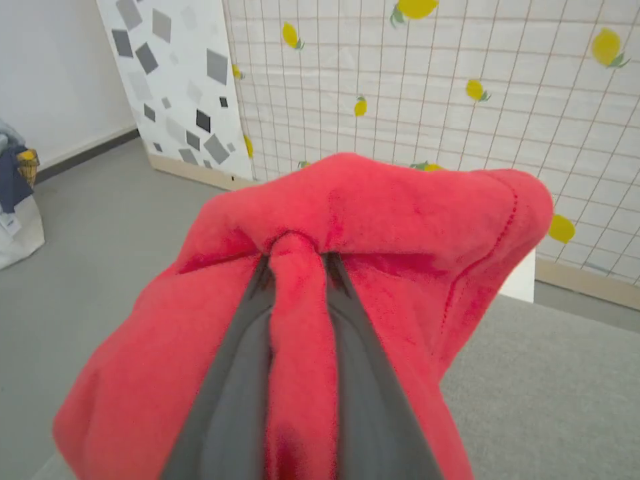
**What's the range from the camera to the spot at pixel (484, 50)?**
Estimated at 62.0cm.

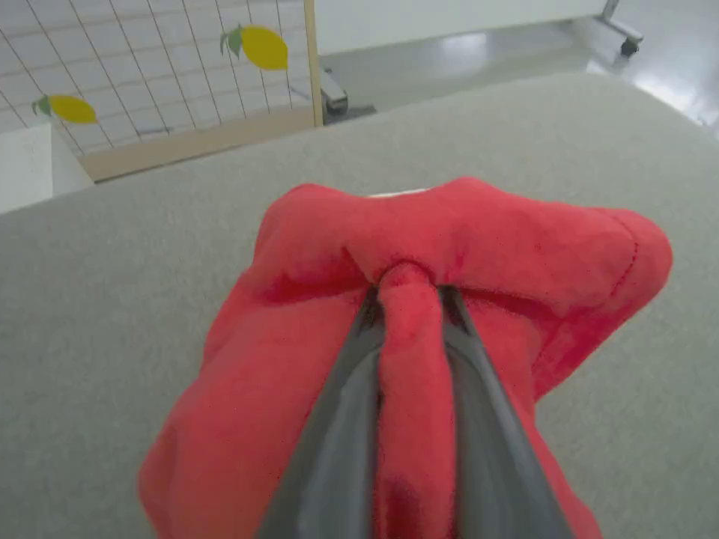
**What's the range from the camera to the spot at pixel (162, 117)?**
Estimated at 72.1cm.

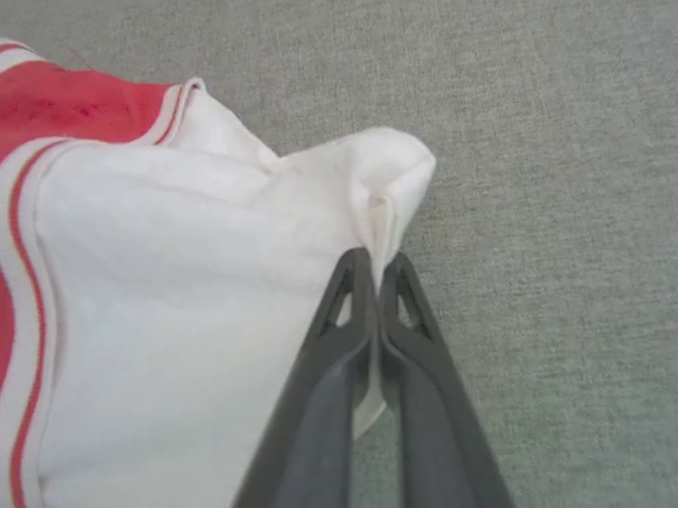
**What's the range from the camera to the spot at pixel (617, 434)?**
Estimated at 11.3cm.

